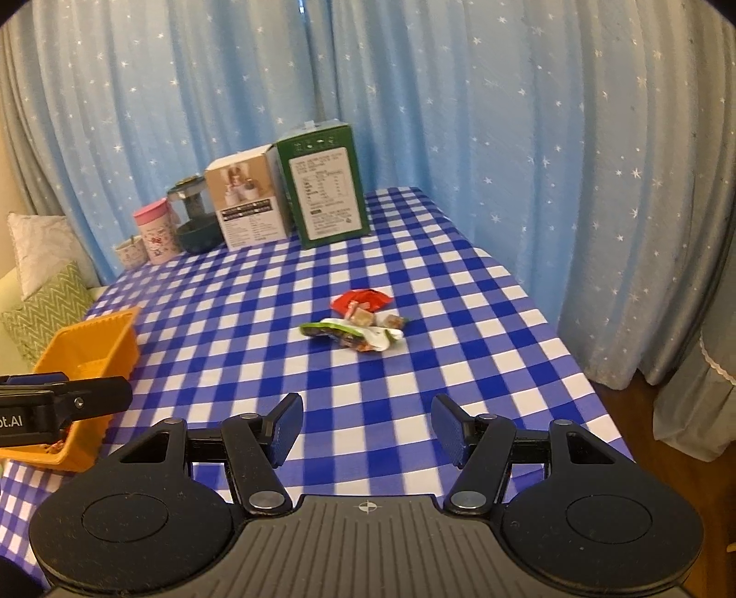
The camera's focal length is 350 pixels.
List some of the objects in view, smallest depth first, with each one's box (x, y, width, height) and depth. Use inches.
- small beige cube: [346, 301, 29, 26]; 15.6 in
- red wrapper: [331, 289, 62, 28]; 16.8 in
- orange plastic bin: [0, 307, 140, 165]; 17.0 in
- green box: [275, 120, 95, 128]; 20.2 in
- white and brown box: [204, 144, 88, 106]; 24.3 in
- pink canister: [133, 198, 49, 66]; 26.2 in
- white patterned cup: [115, 235, 34, 36]; 27.4 in

